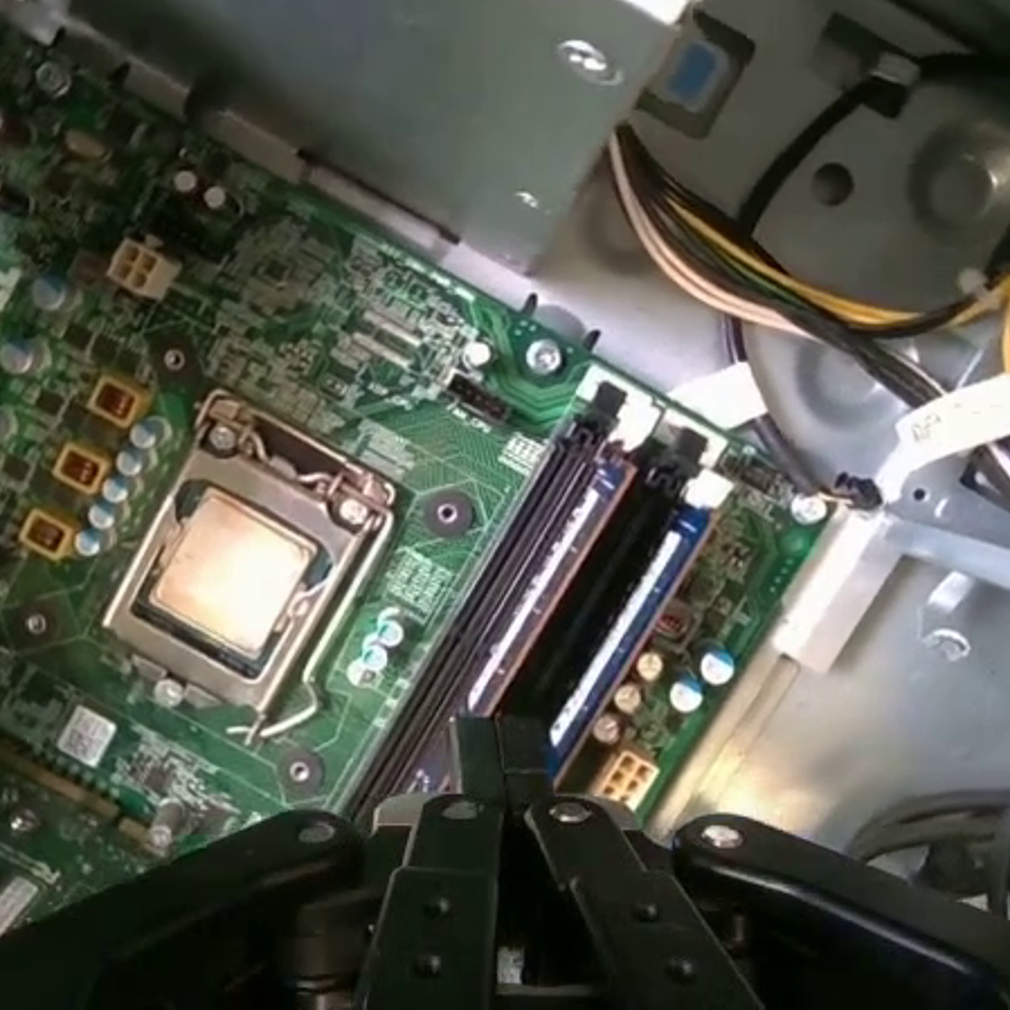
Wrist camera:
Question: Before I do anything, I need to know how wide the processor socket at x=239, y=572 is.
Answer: ~51 millimetres.

